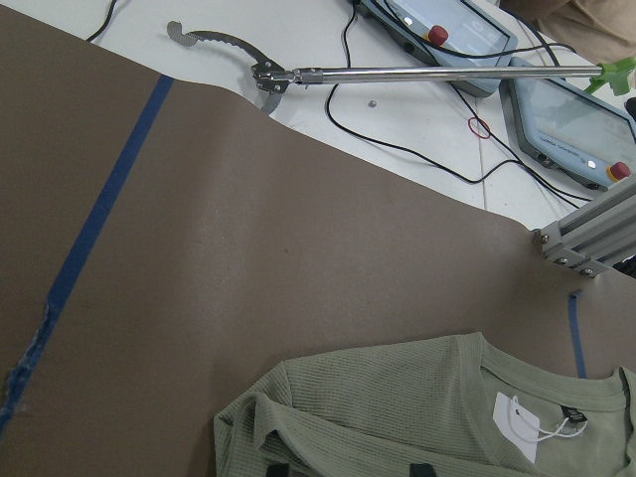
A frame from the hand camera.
Depth comparison between the grabber pole at pixel (397, 73) and pixel (546, 87): which is farther?

Pixel (546, 87)

Depth estimate for pixel (202, 175), please. I need it in cm.

About 32.7 cm

From where this photo was taken, how far away is pixel (412, 389)? I need it in cm.

About 31.5 cm

Which is closer to where the photo was taken from, pixel (496, 161) or pixel (105, 404)?

Pixel (105, 404)

If I'm looking through this camera, how far away is pixel (613, 307)? I need it in cm.

About 45.4 cm

is pixel (562, 187) closer than 40 cm to the camera

No

